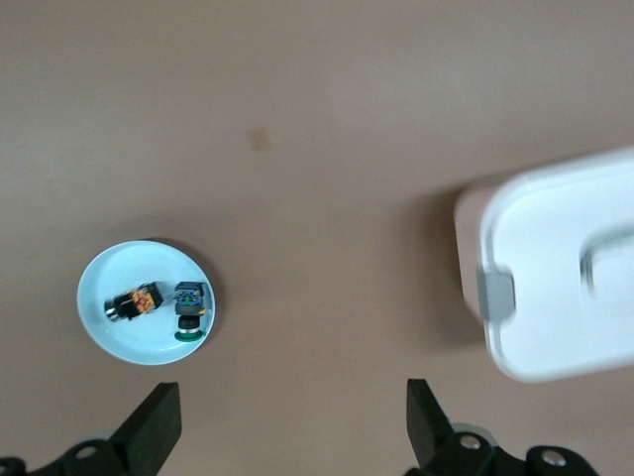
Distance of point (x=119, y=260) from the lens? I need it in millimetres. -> 528 millimetres
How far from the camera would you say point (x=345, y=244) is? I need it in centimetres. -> 54.1 centimetres
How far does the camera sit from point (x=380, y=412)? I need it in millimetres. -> 613 millimetres
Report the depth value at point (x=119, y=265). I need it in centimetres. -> 53.0 centimetres
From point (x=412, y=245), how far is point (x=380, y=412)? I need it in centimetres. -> 27.7 centimetres
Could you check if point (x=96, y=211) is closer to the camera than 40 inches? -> Yes
